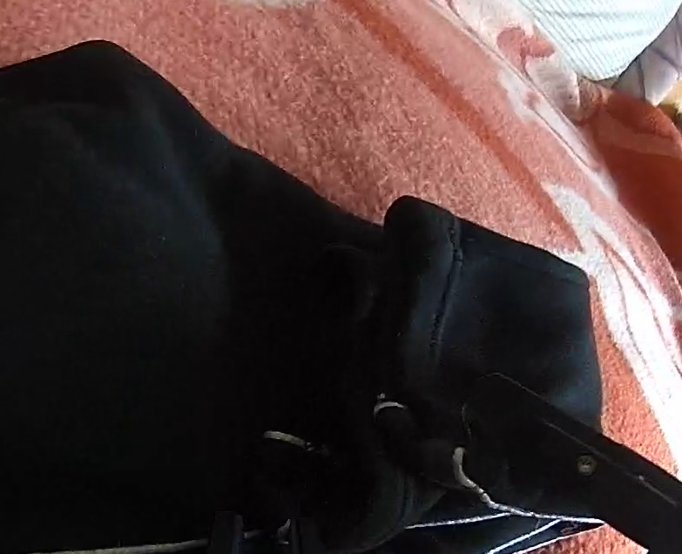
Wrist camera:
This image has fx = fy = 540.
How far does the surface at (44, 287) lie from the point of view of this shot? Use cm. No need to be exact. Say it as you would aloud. Nine centimetres
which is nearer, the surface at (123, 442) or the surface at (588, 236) The surface at (123, 442)
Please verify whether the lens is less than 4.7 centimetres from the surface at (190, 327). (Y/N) N
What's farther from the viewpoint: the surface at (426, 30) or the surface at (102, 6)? The surface at (426, 30)
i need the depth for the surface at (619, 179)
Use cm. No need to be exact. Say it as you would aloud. Seventy-five centimetres
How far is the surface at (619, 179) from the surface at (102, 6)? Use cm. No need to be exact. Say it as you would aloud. Seventy-eight centimetres
